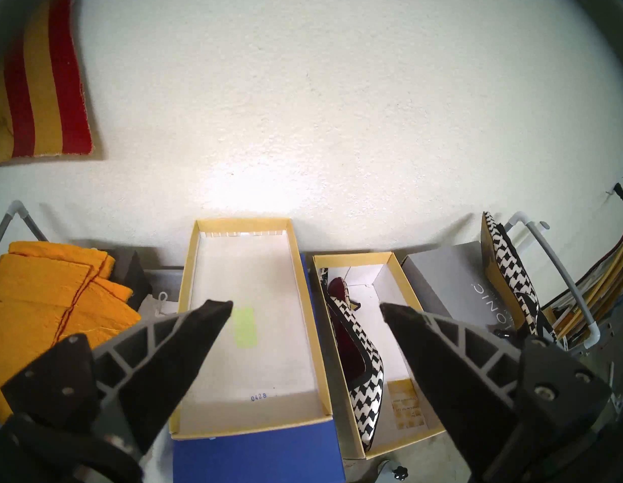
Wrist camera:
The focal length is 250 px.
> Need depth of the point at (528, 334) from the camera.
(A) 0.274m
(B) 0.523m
(A)
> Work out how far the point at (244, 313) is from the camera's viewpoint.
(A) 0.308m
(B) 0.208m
(A)
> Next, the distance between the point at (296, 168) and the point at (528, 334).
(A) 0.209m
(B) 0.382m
(B)
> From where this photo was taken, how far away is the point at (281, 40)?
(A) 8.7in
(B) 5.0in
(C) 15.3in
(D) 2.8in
(A)
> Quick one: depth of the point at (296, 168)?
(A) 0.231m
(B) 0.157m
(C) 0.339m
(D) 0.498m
(C)
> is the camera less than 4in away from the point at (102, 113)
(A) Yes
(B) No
(B)
